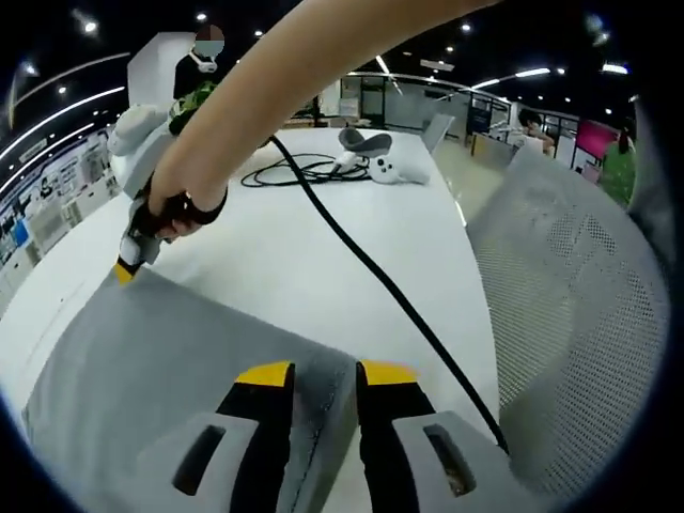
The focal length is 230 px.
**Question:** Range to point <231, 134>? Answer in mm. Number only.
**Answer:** 105

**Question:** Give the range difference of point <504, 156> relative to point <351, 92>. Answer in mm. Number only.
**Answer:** -884

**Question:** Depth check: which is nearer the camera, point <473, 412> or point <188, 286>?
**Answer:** point <473, 412>

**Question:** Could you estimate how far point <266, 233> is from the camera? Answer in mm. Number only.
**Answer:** 298

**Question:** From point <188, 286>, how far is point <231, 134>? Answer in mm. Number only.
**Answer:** 182

